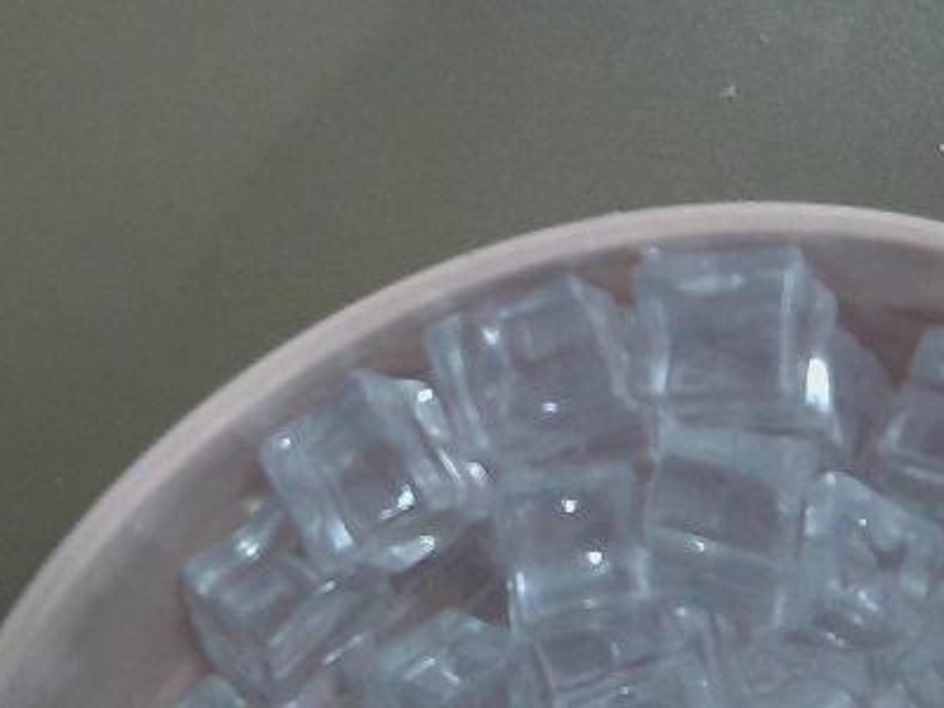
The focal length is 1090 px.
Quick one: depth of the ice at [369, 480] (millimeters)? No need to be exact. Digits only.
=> 158
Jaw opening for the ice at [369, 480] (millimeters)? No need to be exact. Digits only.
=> 25
